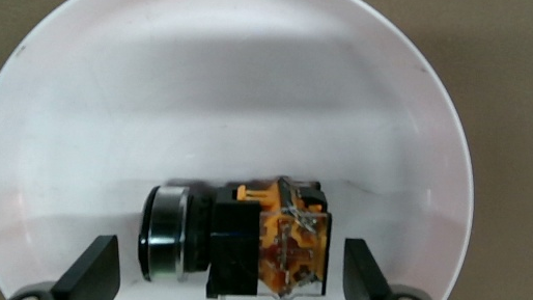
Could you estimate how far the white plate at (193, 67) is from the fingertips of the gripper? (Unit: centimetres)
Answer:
Roughly 7.6 cm.
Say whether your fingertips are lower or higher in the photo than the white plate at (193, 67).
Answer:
Lower.
